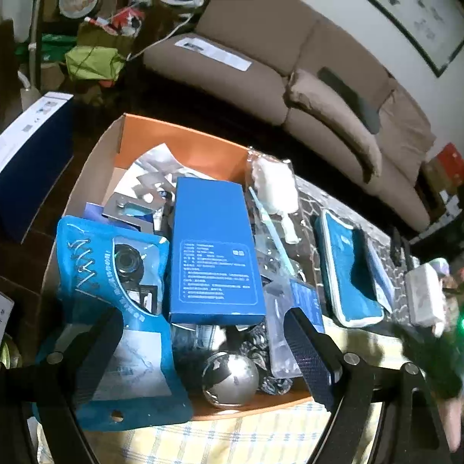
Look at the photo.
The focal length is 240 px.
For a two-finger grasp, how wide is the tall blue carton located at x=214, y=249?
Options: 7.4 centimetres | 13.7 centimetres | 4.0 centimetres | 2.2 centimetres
7.4 centimetres
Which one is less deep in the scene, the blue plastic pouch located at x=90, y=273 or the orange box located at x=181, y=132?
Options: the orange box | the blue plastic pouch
the blue plastic pouch
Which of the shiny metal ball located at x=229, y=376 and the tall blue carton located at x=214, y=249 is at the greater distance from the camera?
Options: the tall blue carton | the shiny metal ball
the tall blue carton
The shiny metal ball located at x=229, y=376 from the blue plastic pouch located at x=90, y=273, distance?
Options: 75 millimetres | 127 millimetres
127 millimetres
